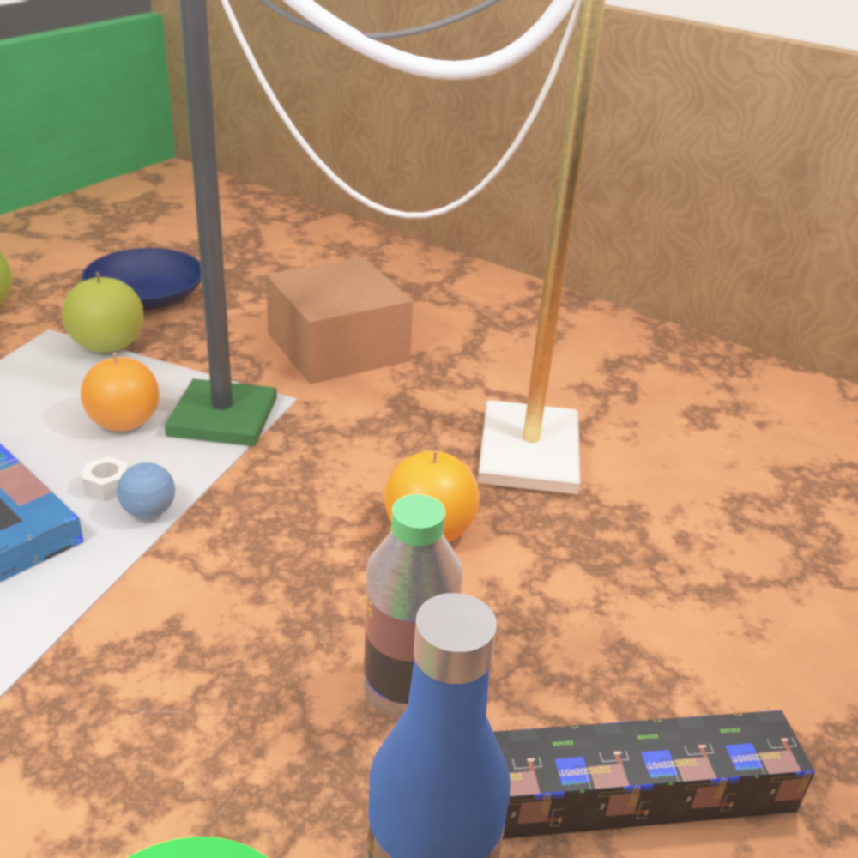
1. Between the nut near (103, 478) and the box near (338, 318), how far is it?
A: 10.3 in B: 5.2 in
A
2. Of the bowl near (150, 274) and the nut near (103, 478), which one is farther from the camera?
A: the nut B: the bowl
B
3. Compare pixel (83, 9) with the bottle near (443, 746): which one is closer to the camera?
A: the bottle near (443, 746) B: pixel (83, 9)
A
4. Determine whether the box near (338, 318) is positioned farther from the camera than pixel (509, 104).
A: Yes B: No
B
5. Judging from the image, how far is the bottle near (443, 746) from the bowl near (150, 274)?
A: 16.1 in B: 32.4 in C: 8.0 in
B
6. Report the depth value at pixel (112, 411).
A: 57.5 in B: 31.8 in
B
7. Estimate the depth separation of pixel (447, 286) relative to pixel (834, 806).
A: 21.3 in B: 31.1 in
A
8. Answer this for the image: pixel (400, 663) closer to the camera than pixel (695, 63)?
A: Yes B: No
A
